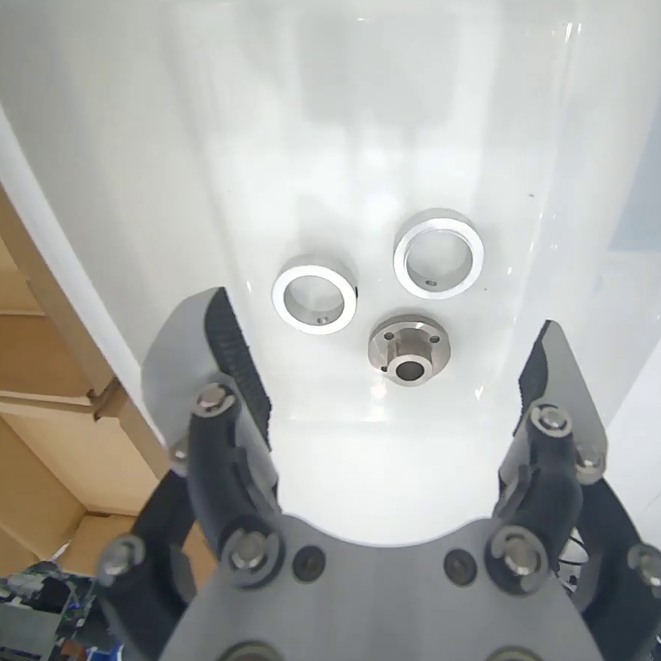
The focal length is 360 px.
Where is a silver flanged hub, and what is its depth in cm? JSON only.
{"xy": [410, 351], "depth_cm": 22.1}
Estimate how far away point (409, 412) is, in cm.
28.9
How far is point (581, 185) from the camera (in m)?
0.179
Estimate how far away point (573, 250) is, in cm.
20.1
